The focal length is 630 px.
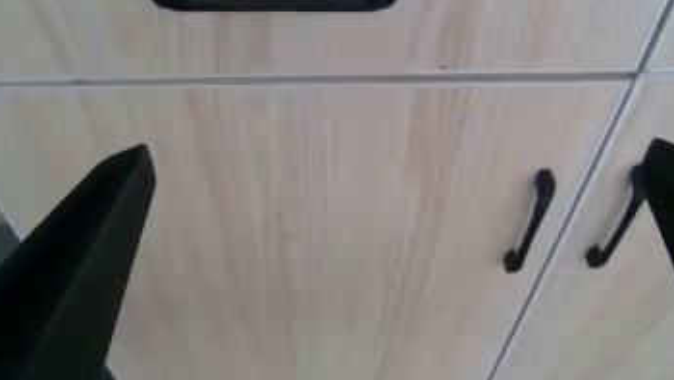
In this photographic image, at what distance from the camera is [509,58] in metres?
0.40

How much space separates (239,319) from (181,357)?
0.14 metres

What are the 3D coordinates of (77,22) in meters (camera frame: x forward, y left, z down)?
(0.358, 0.145, -0.094)

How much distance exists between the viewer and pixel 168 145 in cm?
45.2

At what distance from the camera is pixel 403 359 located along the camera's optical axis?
0.83 meters

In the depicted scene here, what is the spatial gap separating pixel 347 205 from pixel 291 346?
0.31 meters

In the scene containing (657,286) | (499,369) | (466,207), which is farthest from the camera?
(499,369)

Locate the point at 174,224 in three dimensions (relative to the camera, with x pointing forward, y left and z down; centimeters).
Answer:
(53.8, 13.7, 2.9)

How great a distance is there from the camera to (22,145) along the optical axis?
44.6cm

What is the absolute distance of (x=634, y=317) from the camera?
76.6 cm

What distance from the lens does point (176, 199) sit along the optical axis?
0.51m

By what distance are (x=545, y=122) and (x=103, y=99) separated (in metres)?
0.30

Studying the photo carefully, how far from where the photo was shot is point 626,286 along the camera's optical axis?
693 mm

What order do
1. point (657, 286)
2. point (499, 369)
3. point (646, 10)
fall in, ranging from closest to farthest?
1. point (646, 10)
2. point (657, 286)
3. point (499, 369)

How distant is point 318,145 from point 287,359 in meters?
0.43

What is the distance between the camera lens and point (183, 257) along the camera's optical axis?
0.59m

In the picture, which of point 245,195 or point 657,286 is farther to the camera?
point 657,286

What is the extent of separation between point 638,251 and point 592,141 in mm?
208

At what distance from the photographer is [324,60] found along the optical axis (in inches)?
15.34

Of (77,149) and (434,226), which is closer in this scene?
(77,149)

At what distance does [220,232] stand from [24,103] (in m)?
0.20

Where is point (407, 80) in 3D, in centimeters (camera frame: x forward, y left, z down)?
(40.9, -4.5, -7.1)

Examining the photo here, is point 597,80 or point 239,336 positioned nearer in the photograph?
point 597,80
